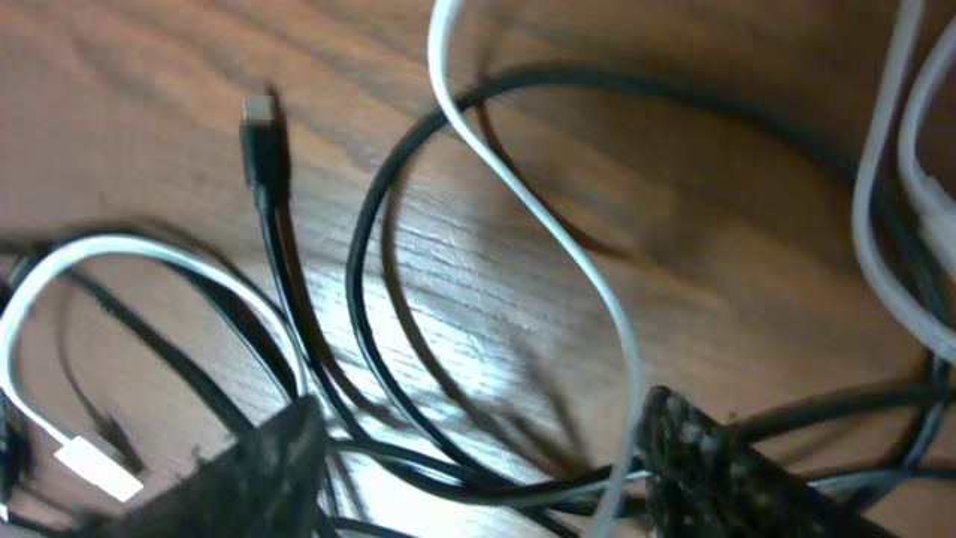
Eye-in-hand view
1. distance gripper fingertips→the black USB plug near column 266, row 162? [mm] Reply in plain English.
The straight-line distance between the gripper tips and the black USB plug near column 266, row 162 is 104 mm.
